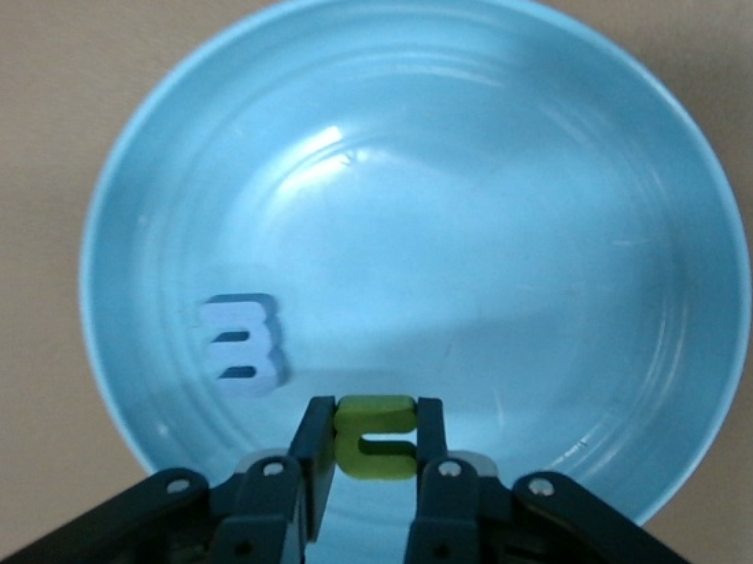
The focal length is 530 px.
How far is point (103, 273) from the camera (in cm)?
16.3
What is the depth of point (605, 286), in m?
0.174
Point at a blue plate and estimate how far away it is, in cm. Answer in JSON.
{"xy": [408, 187], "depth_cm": 16.9}
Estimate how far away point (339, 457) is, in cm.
15.2
